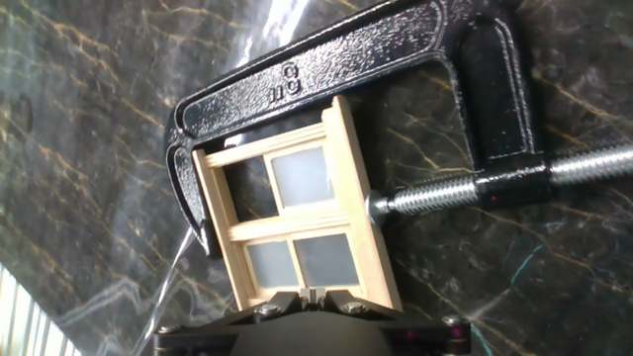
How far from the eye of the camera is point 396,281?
31.2cm

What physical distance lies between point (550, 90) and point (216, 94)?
23.3 cm

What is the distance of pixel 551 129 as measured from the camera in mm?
243

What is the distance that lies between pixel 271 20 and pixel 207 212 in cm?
16.1

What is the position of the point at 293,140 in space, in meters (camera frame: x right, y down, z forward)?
(-0.019, -0.024, 0.321)

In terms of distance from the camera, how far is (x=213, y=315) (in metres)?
0.421

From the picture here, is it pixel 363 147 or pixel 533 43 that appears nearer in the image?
pixel 533 43

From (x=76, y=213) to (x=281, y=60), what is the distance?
342 mm

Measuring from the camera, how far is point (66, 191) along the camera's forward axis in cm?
51.3

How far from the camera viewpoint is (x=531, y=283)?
265mm

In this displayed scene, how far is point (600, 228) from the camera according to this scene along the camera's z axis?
240mm

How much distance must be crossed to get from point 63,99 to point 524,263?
0.466m

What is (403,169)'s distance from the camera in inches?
11.50

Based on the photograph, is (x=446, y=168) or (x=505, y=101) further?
(x=446, y=168)

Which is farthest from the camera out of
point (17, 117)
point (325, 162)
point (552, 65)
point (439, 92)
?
point (17, 117)

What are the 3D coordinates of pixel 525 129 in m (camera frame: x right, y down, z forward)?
(0.109, -0.024, 0.236)

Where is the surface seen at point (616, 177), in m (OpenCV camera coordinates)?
(0.153, 0.002, 0.231)

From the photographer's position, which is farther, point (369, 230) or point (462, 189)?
point (369, 230)

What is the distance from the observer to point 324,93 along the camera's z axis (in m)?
0.292

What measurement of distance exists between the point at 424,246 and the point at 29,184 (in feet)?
1.650

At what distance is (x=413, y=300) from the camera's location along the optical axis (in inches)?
12.12

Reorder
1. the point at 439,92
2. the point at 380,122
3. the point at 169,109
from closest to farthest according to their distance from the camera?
the point at 439,92
the point at 380,122
the point at 169,109

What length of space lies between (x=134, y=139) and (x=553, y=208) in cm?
36.1
